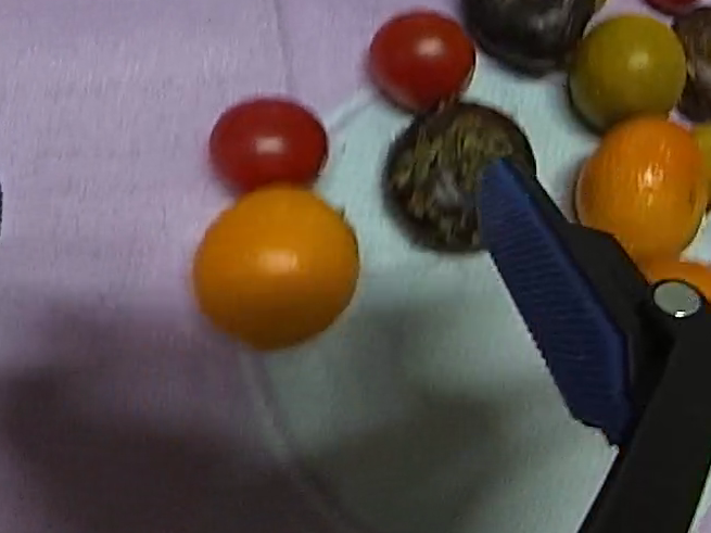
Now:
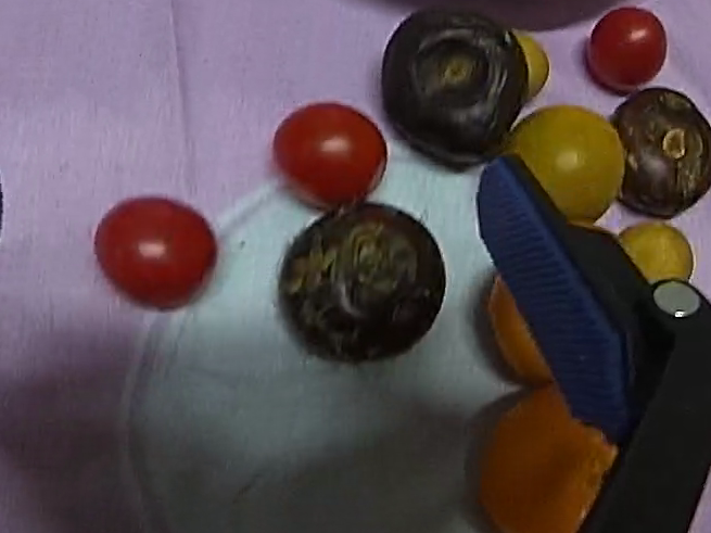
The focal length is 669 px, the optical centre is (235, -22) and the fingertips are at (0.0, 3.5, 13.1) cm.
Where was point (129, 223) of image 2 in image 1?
[244, 122]
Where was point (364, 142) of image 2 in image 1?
[455, 45]
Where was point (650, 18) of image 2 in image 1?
out of view
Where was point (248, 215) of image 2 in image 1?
[347, 120]
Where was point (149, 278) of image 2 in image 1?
[268, 171]
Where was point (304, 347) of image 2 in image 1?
[411, 239]
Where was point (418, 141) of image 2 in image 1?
[498, 50]
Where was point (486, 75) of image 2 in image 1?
out of view
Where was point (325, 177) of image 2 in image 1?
[421, 78]
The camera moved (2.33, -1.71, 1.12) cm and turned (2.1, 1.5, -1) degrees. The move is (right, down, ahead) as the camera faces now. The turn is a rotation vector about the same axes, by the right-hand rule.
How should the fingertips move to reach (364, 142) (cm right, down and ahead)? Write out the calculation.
Same point in image 1: (455, 45)
Lens distortion: too large to triangulate
Depth ≈ 17.0 cm
Right of the camera ≈ 3.4 cm
Down from the camera ≈ 4.3 cm
Offset = (right, down, depth) − fingertips = (3.4, 4.3, 17.0) − (0.0, 3.5, 13.1) = (3.4, 0.8, 3.9) cm
Would closing now pinch that exact spot? no
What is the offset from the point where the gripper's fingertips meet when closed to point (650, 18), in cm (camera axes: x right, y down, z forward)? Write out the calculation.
Same point in image 1: out of view, so can't triangulate
Depth ≈ 20.3 cm
Right of the camera ≈ 14.7 cm
Down from the camera ≈ 1.4 cm
Offset = (right, down, depth) − fingertips = (14.7, 1.4, 20.3) − (0.0, 3.5, 13.1) = (14.7, -2.1, 7.2) cm
Would closing now pinch that exact spot? no
